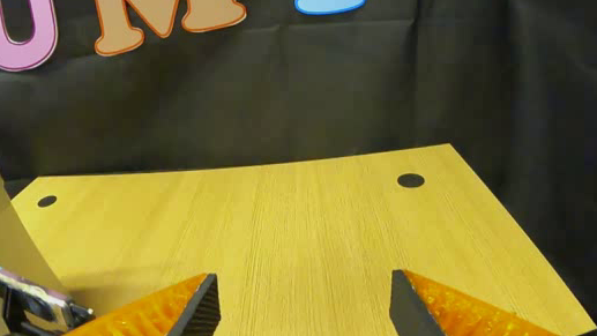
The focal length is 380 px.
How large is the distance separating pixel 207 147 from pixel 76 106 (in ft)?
1.184

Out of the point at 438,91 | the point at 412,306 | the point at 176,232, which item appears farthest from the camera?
the point at 438,91

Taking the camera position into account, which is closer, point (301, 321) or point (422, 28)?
point (301, 321)

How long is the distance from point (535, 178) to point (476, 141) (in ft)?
0.717

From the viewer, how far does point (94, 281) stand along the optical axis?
54.5cm

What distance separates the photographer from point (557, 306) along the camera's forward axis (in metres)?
0.385

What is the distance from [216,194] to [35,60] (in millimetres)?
600

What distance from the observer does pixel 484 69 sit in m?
0.884

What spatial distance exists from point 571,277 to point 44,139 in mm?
1534

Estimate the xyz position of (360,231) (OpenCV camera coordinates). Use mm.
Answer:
(105, 121, 624)

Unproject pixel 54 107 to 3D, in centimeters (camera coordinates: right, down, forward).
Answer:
(-62.2, -16.5, 81.2)

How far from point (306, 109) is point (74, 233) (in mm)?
619

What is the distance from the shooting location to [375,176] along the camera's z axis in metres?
0.786

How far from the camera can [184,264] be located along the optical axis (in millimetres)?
584

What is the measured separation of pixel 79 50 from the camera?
2.465 feet

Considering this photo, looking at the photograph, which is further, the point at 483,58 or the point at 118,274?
the point at 483,58

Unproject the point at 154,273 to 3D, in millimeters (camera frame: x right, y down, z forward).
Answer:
(-234, 197, 567)

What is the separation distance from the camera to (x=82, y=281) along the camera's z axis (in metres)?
0.544

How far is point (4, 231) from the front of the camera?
0.345 metres

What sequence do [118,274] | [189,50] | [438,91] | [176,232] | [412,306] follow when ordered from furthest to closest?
[438,91]
[189,50]
[176,232]
[118,274]
[412,306]

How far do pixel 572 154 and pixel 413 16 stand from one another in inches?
22.24

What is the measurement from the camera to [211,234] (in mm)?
656

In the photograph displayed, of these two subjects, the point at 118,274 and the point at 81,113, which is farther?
the point at 81,113
